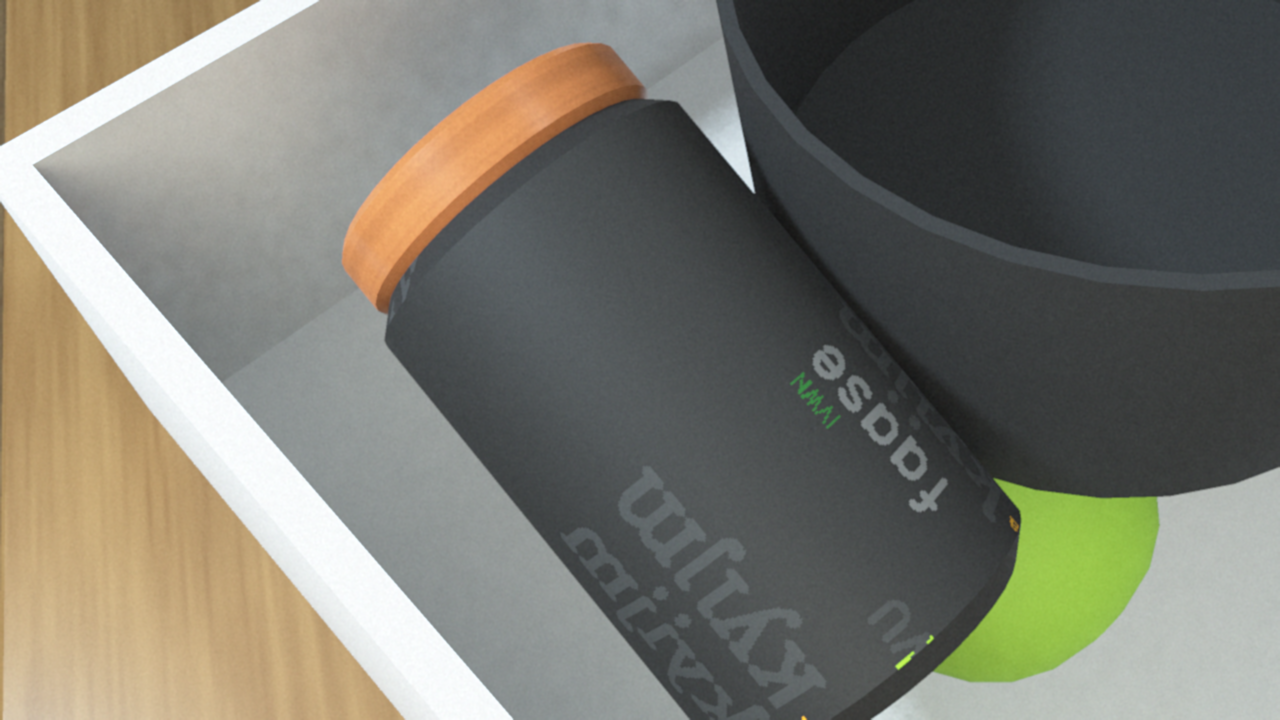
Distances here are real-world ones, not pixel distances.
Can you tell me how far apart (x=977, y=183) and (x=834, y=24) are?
0.060 metres

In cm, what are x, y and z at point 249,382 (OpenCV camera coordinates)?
(-12.4, 0.7, 37.4)

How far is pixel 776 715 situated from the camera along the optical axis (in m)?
0.213

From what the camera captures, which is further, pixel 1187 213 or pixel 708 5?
pixel 708 5

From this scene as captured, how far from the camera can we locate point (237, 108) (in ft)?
0.988

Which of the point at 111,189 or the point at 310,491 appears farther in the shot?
the point at 111,189

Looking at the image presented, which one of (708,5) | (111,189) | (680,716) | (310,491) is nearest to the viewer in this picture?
(310,491)

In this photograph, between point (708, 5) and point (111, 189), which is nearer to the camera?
point (111, 189)

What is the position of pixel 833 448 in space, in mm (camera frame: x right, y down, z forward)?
(35, 16, 211)

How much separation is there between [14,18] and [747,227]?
36.4 centimetres

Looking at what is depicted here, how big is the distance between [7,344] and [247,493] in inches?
7.59

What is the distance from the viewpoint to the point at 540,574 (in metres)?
0.345

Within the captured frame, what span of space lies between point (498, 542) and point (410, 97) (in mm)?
134

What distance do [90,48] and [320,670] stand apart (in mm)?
264

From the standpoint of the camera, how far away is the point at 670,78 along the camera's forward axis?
17.46 inches

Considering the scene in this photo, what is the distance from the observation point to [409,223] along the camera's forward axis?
0.721ft

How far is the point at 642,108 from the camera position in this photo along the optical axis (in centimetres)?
22.5

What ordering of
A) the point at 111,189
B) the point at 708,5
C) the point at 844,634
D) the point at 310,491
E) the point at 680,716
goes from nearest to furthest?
the point at 844,634 → the point at 310,491 → the point at 111,189 → the point at 680,716 → the point at 708,5

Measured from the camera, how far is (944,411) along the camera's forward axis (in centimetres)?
25.4

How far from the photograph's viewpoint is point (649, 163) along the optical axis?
0.718 feet

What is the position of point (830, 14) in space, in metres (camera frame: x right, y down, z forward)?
(0.051, -0.093, 0.318)

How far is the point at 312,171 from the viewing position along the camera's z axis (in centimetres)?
33.8

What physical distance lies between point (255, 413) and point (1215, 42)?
29.6 centimetres
